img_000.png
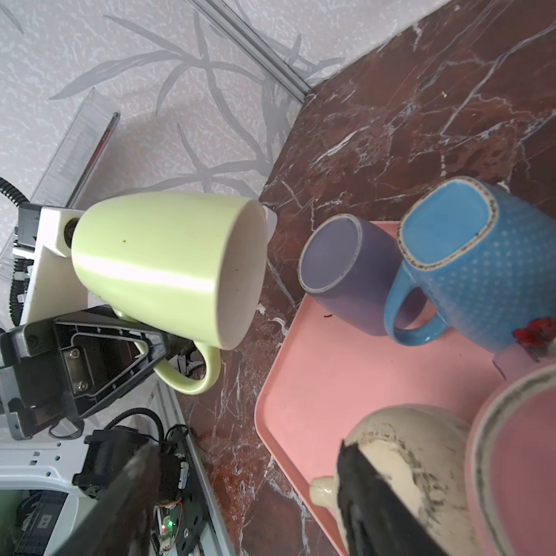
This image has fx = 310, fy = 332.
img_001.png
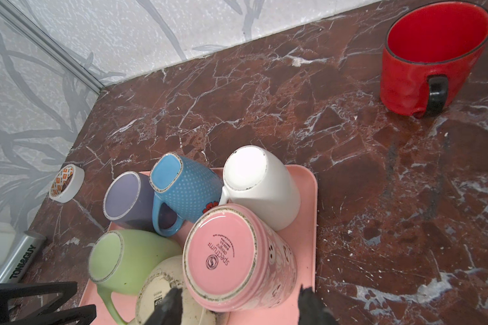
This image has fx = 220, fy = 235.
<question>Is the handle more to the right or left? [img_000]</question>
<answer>right</answer>
